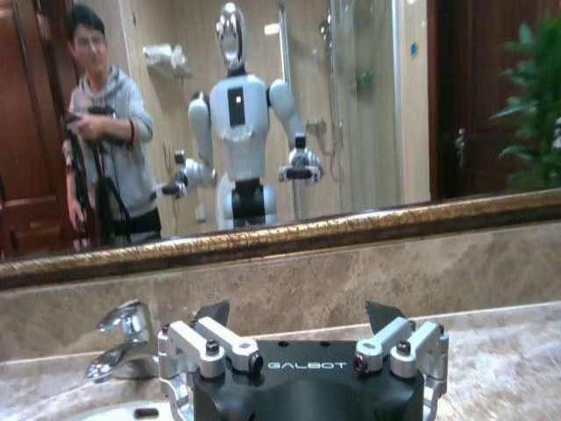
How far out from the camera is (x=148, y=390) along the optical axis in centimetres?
52.1

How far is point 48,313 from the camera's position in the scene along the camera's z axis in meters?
0.631

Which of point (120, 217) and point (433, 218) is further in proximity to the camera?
point (120, 217)

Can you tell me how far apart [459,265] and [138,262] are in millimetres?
653

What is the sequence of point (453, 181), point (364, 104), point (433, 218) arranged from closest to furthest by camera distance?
point (433, 218) → point (453, 181) → point (364, 104)

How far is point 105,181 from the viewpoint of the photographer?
1.622m

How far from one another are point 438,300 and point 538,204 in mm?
222

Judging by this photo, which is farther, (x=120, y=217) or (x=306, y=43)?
(x=306, y=43)

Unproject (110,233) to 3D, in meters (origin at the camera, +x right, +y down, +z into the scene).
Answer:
(-1.014, 0.084, 1.668)

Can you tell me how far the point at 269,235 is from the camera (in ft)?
1.863

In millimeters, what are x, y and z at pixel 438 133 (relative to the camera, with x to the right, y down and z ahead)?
(875, -341, 1587)

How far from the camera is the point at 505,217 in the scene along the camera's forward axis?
1.755ft

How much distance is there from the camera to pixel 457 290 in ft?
1.819

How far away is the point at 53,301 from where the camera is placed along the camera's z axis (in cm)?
62.7

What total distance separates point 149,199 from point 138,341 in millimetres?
1341

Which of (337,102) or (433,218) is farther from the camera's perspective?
(337,102)

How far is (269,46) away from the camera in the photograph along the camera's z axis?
2.855 m

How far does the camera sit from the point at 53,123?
189.5 centimetres

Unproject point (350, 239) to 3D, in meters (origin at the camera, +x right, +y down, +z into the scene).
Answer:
(0.133, 0.036, 0.560)

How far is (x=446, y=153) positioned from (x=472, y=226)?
1.212 meters

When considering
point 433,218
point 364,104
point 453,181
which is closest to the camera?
point 433,218

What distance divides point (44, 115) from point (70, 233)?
61.1cm

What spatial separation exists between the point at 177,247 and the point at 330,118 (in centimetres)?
250.6
